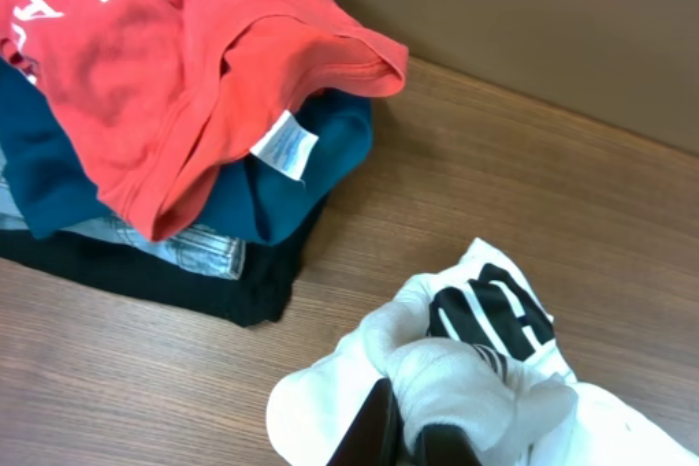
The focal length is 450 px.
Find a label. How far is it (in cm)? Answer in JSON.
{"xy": [282, 151], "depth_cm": 28.6}
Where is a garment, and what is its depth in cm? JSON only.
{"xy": [142, 64], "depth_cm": 26.3}
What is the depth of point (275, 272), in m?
0.353
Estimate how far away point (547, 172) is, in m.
0.449
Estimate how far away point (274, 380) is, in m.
0.355
